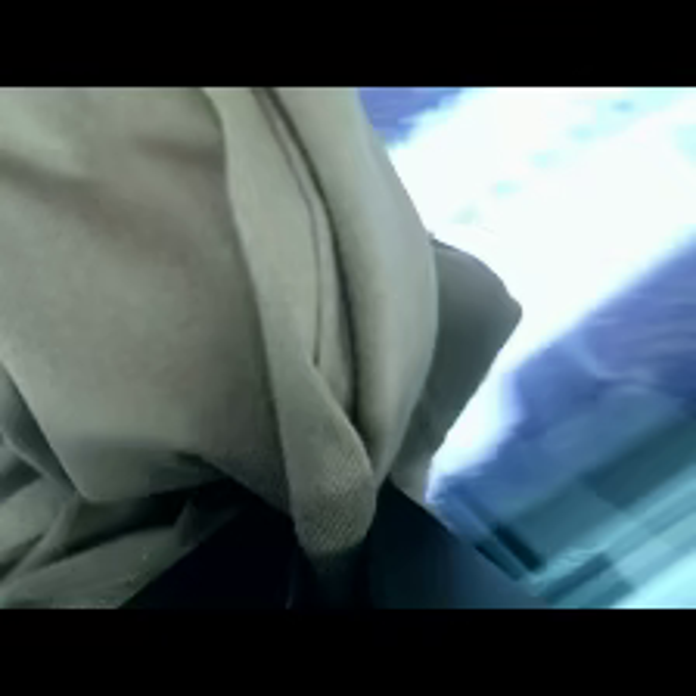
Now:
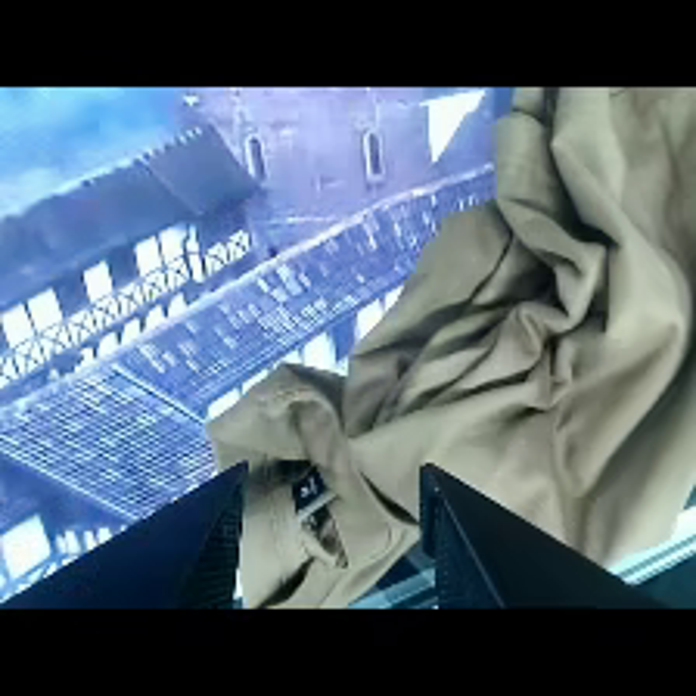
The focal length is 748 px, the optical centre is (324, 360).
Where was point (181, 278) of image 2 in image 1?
out of view
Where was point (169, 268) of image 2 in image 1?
out of view
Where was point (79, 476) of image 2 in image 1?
out of view
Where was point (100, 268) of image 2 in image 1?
out of view
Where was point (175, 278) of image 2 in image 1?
out of view
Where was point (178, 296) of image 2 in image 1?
out of view
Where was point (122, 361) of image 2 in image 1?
out of view
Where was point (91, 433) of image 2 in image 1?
out of view
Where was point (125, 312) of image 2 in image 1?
out of view
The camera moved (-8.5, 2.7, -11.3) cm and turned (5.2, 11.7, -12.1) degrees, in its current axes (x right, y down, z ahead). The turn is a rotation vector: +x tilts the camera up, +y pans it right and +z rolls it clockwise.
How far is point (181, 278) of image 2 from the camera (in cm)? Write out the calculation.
Same point in image 1: out of view, so can't triangulate
Depth by eye ≈ 29.0 cm
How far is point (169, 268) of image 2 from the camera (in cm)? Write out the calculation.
Same point in image 1: out of view, so can't triangulate
Depth by eye ≈ 28.6 cm
